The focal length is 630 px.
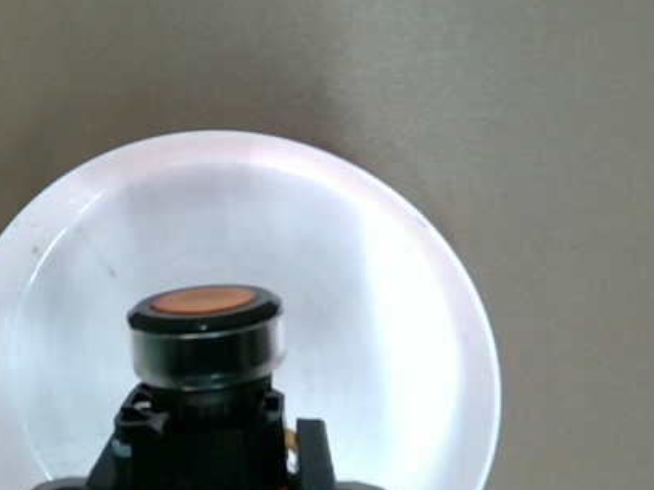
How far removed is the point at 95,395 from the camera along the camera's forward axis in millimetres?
221

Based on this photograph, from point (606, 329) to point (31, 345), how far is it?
0.671ft

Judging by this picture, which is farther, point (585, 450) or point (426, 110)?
point (585, 450)

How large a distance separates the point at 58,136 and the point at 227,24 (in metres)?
0.070

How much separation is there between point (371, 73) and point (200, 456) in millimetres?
135

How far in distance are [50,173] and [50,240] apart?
2.4 cm

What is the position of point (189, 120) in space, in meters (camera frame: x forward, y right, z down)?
(0.209, -0.047, -0.043)

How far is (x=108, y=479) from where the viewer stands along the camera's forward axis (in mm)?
124

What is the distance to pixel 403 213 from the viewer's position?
20.1 centimetres

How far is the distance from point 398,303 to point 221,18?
0.113 meters

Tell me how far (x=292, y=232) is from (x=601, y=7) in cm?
12.4

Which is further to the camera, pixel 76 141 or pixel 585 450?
pixel 585 450

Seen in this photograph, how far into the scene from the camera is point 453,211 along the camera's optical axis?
0.720 ft

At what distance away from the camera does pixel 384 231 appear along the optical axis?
0.209 m

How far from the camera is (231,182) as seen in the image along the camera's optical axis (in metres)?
0.207

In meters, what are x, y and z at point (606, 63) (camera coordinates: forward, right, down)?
(0.212, 0.091, -0.060)

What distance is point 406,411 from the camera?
22.5 centimetres

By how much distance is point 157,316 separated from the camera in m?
0.130

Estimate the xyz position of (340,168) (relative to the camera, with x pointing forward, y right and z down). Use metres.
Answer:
(0.199, 0.004, -0.024)

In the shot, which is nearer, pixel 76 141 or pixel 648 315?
pixel 76 141

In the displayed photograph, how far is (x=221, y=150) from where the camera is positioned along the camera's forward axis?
20.0cm
